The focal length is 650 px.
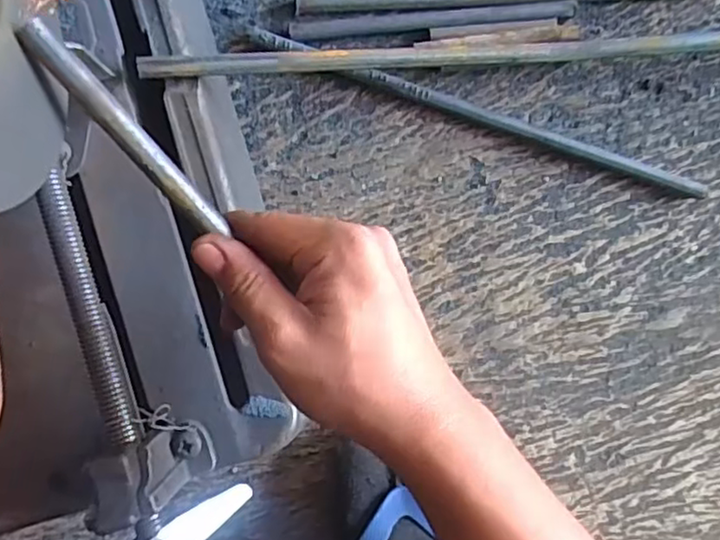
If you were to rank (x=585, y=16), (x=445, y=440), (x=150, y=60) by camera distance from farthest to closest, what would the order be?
(x=585, y=16) > (x=150, y=60) > (x=445, y=440)

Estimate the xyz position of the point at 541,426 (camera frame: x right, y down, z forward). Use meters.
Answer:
(0.130, 0.112, 0.459)

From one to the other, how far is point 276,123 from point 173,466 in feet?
0.786

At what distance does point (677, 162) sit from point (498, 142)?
0.129 m

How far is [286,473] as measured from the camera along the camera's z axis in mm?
460

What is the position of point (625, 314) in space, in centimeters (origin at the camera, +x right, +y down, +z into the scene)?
(19.0, 3.2, 46.1)

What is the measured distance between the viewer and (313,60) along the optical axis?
39.8 centimetres

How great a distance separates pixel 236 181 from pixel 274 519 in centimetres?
24.1

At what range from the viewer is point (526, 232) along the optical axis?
0.459 metres

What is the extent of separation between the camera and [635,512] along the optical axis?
1.516 feet

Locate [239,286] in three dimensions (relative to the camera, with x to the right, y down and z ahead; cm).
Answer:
(-4.8, 0.6, 26.0)

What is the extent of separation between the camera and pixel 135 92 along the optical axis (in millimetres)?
397

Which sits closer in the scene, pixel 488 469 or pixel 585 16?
pixel 488 469

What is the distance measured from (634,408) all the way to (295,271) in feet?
1.036

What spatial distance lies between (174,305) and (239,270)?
15.4cm

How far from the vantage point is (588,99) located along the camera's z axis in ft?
1.506

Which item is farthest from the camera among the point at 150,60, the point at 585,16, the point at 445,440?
the point at 585,16

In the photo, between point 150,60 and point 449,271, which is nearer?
point 150,60

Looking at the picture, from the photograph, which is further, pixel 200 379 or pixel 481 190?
pixel 481 190

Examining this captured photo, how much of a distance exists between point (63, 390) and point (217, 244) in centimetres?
20.1

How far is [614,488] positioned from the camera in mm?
461

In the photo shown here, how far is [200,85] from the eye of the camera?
15.59 inches

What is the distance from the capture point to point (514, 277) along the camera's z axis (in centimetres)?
46.0
